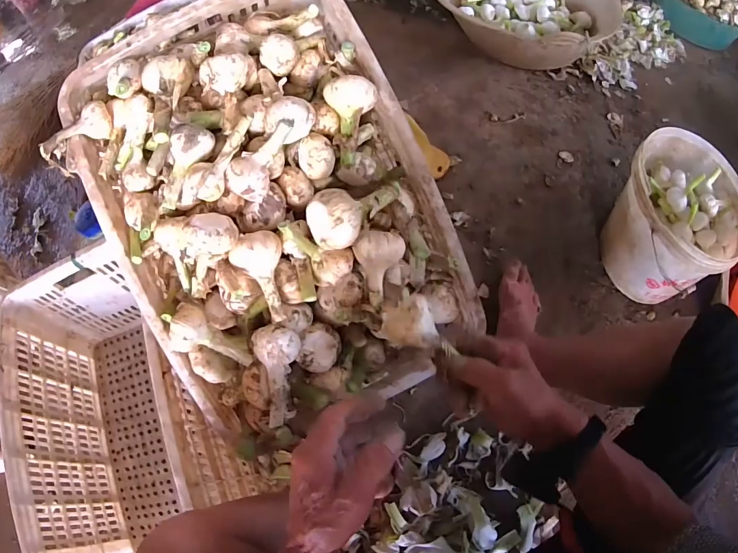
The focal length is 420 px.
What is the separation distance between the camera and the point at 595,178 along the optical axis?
867 mm

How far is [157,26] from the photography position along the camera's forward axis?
365 millimetres

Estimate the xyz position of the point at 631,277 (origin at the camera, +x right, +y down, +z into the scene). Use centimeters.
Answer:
(51.9, 1.1, 71.0)

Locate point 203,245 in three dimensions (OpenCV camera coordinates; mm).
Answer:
(-156, -29, 374)

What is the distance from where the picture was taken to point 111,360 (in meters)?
0.78

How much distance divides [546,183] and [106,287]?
0.93 metres

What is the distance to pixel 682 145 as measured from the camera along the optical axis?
61.0 cm

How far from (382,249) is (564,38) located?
78.5 centimetres

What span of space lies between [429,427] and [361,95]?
56.0 cm

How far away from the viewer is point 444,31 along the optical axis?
3.578 feet

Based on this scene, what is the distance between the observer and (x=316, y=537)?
252 millimetres

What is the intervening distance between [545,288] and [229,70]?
0.68 metres

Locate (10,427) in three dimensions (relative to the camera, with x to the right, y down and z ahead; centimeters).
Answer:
(-57.2, 26.8, 46.5)

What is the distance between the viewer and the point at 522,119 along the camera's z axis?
0.94 meters

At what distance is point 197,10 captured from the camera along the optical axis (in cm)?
37.6

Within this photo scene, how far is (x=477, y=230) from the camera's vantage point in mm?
837

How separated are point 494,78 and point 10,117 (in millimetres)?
1775
